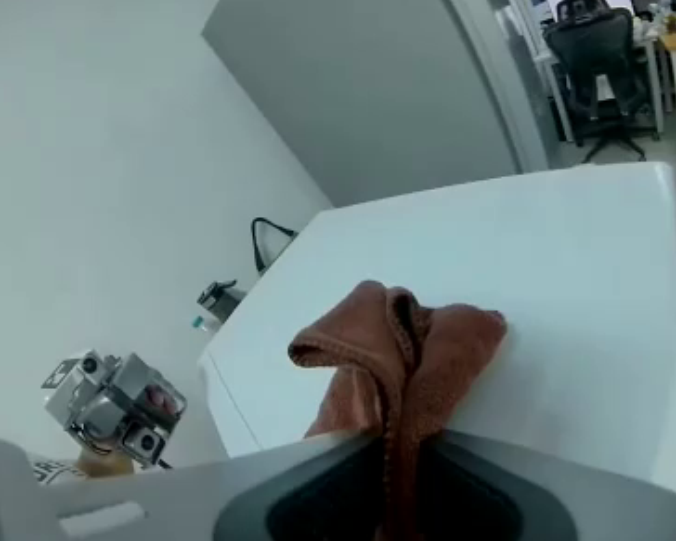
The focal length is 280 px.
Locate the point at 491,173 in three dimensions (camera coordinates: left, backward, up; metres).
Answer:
(-0.291, -0.483, 0.197)

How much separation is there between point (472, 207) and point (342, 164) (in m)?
0.522

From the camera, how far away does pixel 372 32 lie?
1.353 ft

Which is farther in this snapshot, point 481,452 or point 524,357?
point 524,357

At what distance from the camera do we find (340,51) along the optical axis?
18.44 inches

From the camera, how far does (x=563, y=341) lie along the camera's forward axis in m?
0.096

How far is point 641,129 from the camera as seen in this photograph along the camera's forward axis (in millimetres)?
1167

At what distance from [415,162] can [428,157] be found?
0.117 feet

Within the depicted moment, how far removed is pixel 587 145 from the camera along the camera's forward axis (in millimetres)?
1510

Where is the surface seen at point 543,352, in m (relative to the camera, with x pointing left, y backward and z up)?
(-0.090, -0.100, -0.037)

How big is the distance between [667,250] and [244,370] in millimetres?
350

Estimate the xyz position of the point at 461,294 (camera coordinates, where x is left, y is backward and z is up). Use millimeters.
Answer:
(-75, -159, -14)

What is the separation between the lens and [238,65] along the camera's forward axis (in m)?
0.604

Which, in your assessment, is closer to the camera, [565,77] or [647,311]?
[647,311]

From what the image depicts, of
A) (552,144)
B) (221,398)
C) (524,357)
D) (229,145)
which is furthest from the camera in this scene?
(229,145)

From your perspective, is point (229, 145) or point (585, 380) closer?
point (585, 380)

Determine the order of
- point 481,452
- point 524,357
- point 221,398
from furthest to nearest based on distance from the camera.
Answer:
point 221,398 → point 524,357 → point 481,452

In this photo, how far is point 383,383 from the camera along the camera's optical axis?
0.310 ft

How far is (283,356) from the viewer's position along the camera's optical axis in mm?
252

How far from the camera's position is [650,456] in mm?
45

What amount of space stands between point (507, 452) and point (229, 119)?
92.1 cm

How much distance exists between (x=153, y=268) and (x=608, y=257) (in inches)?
33.87
